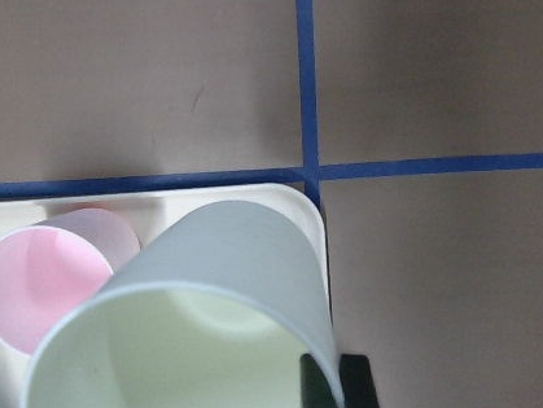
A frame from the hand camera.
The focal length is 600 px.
Please tell me the depth of the cup seen at (175,367) as seen from the camera.

The depth is 21.7 centimetres.

Estimate the distance that separates the cup seen at (175,367) and point (152,328).

Looks like 1.6 centimetres.

Do you think point (410,124) or point (152,328) is closer to the camera?

Point (152,328), by the look of it.

With point (280,393) as zero, what's the depth of point (56,106)?

Something like 17.5 centimetres.

How far off is point (469,137) from whoever took this picture?

37.5 centimetres.

What's the z-distance of point (393,312) from the camera?

I'd say 40.6 centimetres.

Give me the range from the camera to point (252,128).

38.0 centimetres from the camera.

